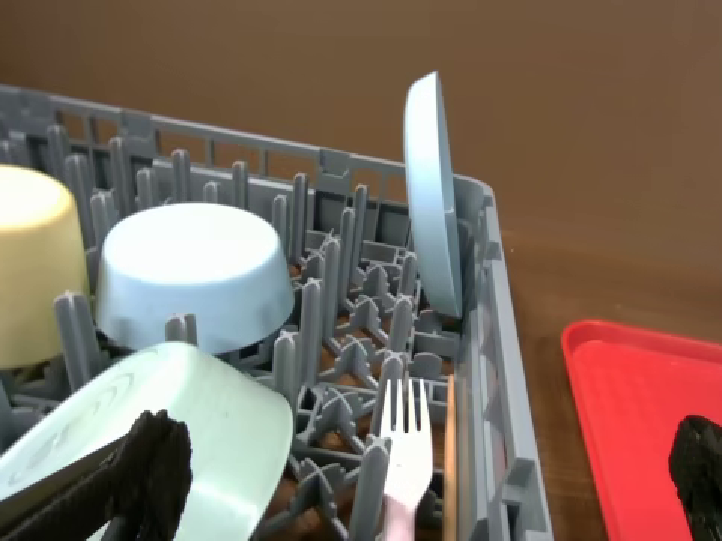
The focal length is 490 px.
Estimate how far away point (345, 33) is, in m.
0.533
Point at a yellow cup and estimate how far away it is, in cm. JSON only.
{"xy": [17, 256], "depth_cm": 22.5}
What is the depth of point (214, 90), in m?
0.570
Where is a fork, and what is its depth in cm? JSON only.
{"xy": [411, 450], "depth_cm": 22.1}
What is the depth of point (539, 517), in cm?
16.9
